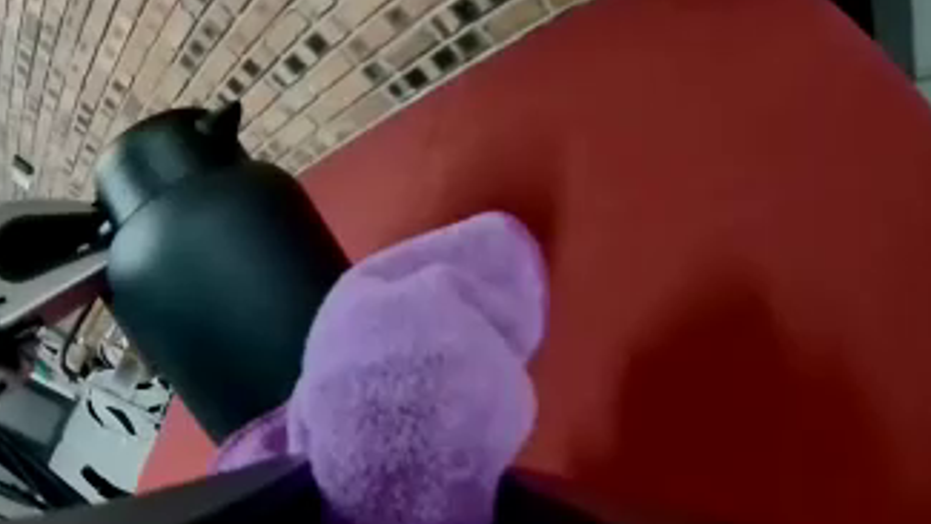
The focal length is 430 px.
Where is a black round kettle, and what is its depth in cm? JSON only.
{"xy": [224, 259], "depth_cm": 22.7}
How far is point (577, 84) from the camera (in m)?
0.361
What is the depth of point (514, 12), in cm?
69.2
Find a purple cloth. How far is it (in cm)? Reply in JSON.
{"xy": [408, 410], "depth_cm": 8.4}
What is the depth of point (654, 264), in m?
0.216
